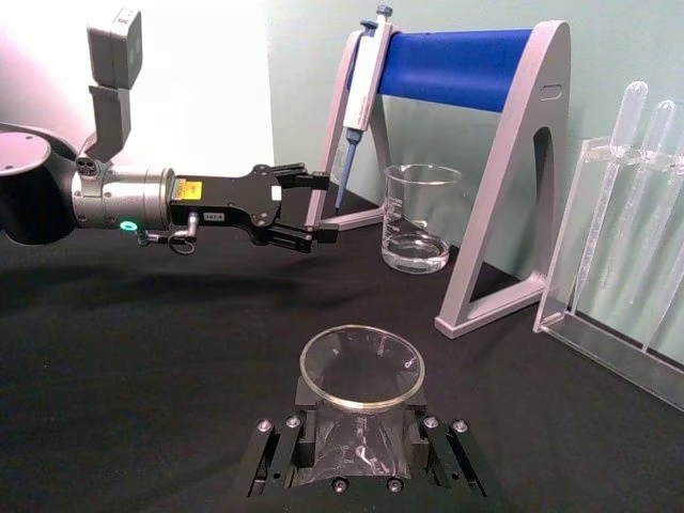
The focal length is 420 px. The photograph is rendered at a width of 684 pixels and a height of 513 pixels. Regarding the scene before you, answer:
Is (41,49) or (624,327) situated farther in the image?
(41,49)

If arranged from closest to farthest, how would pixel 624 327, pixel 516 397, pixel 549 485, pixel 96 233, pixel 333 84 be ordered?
pixel 549 485, pixel 516 397, pixel 624 327, pixel 96 233, pixel 333 84

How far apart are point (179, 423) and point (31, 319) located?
0.23 metres

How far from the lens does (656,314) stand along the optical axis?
381mm

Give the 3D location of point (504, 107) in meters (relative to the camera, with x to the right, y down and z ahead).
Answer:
(0.138, -0.124, 0.348)

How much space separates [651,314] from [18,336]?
594 millimetres

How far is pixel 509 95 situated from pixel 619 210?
15.2 centimetres

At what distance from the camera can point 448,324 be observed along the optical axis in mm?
403

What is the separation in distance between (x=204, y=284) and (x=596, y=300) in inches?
16.62

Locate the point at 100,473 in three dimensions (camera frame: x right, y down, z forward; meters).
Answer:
(-0.153, 0.140, 0.268)

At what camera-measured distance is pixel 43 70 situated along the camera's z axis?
0.82 metres

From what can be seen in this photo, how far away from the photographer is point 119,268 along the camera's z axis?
20.37 inches

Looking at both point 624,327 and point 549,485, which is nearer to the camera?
point 549,485

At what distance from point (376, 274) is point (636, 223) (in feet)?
0.87

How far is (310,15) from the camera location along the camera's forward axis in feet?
2.59

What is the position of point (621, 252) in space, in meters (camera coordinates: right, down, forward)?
(0.266, -0.004, 0.394)

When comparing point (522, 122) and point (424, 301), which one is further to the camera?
point (424, 301)

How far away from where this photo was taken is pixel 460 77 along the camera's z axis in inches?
15.60

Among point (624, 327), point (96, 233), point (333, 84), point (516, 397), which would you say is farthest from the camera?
point (333, 84)

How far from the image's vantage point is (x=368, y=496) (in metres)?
0.10

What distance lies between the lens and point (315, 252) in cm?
56.5

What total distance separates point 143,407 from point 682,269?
45.4 cm

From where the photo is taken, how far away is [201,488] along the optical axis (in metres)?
0.26
